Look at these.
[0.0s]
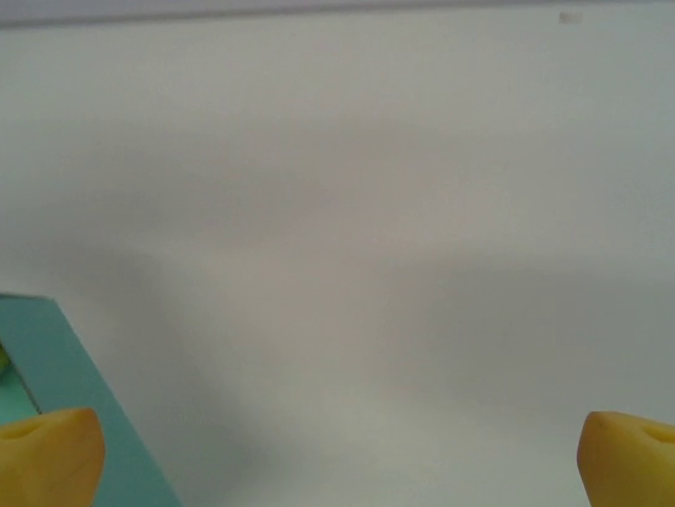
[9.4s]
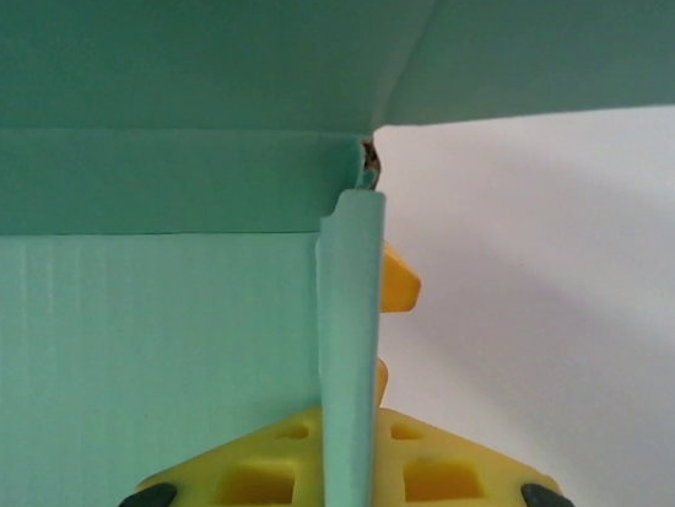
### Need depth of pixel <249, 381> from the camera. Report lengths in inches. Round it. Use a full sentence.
The distance between the lens and pixel <249, 381> is 4 inches.

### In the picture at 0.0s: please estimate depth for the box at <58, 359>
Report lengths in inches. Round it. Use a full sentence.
From the look of it, the box at <58, 359> is 9 inches from the camera.

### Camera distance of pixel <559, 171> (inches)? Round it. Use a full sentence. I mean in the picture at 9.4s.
In camera coordinates, pixel <559, 171> has a depth of 17 inches.

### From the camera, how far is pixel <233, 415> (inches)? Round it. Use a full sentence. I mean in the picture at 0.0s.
In camera coordinates, pixel <233, 415> has a depth of 12 inches.

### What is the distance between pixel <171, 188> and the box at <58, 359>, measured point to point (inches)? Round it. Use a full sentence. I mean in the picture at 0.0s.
The estimated distance from the box at <58, 359> to pixel <171, 188> is 9 inches.

